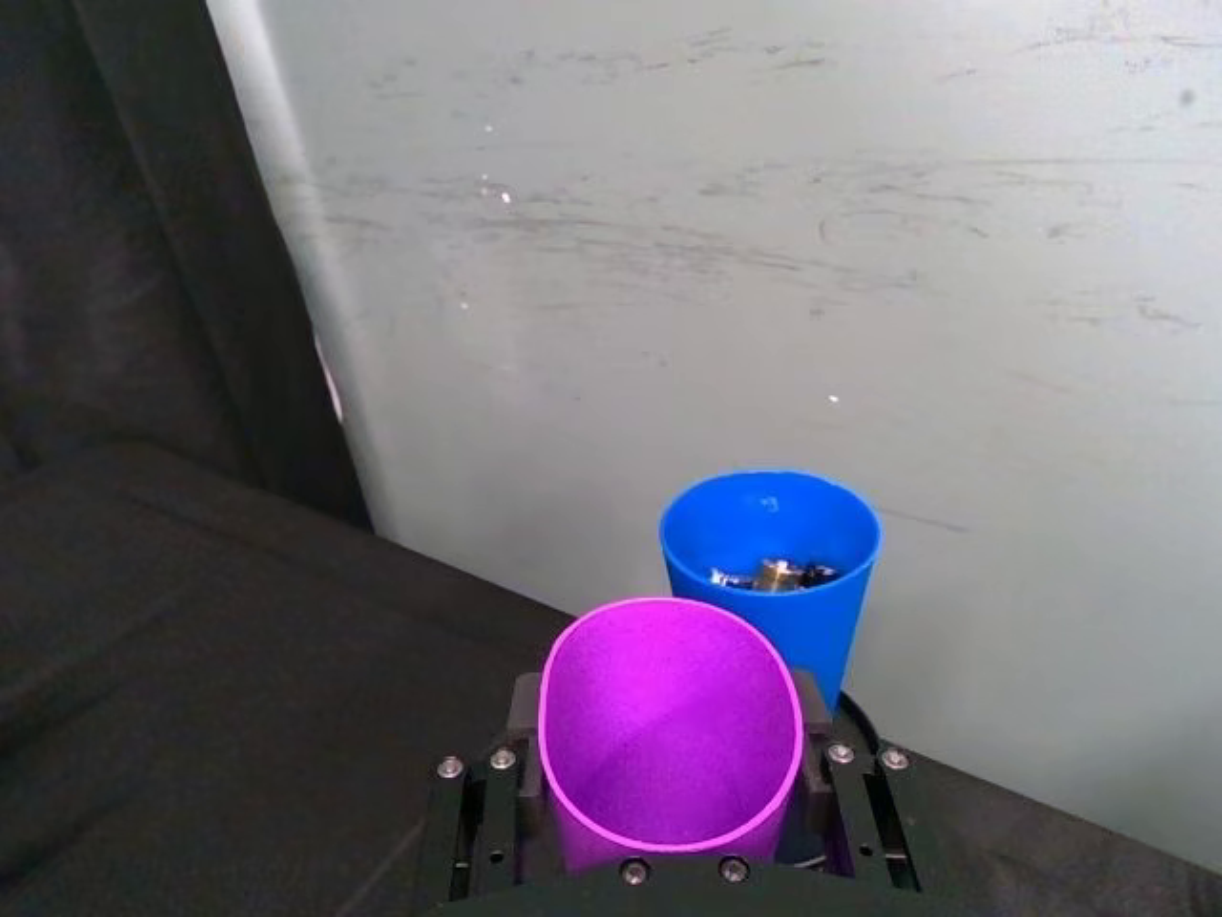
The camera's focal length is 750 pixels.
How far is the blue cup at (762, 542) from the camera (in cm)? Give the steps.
True span ≈ 6.2 cm
Endpoints: (690, 490), (858, 612)
Span in pixels = √((858 − 690)² + (612 − 490)²) = 208 px
Distance from the camera = focal length × true span ÷ span in pixels = 750 × 6.2 ÷ 208 = 22.4 cm
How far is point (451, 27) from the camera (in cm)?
63.9
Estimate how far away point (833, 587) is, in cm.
19.4
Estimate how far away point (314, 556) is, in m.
0.530
